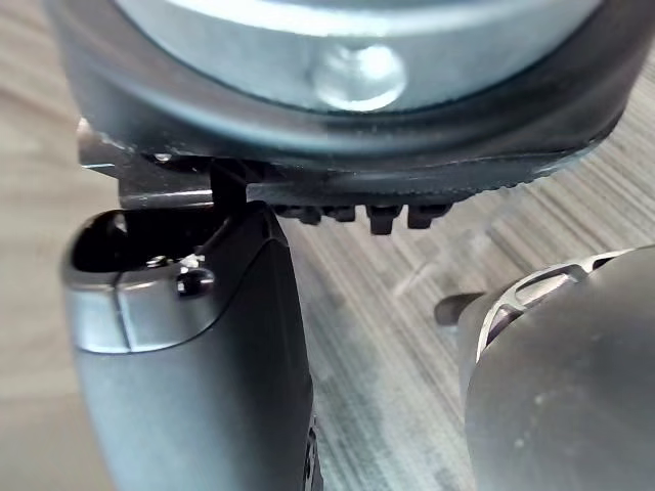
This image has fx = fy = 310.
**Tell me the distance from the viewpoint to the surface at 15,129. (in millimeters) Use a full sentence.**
From the lens, the surface at 15,129 is about 345 millimeters away.

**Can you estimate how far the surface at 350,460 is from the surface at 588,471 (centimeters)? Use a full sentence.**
The actual distance between the surface at 588,471 and the surface at 350,460 is close to 59.9 centimeters.

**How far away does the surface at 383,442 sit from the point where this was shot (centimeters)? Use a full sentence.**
The camera sees the surface at 383,442 at a depth of 57.3 centimeters.

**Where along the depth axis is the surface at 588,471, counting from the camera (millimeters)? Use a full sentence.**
The surface at 588,471 lies at roughly 93 millimeters from the camera.

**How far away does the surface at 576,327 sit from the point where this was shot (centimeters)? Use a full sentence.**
The distance from the camera to the surface at 576,327 is 10.1 centimeters.

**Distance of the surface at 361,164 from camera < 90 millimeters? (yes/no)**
Yes

